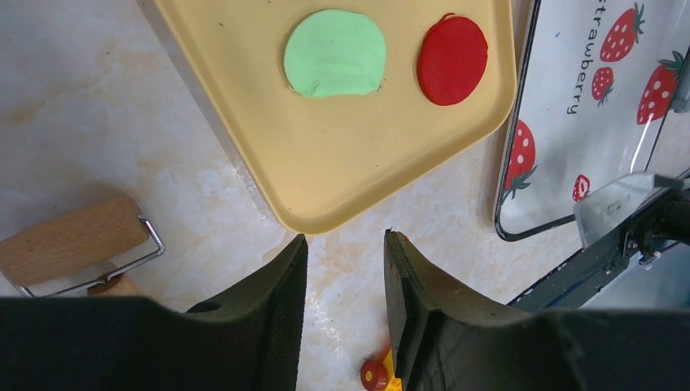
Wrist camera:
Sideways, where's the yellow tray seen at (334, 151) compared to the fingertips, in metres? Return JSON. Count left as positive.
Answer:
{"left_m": 0.012}
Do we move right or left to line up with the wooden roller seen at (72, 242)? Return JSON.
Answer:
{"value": "left"}
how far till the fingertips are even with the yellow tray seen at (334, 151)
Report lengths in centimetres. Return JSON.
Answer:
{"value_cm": 10.3}
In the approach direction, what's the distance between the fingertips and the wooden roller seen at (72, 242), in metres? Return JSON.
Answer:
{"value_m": 0.011}
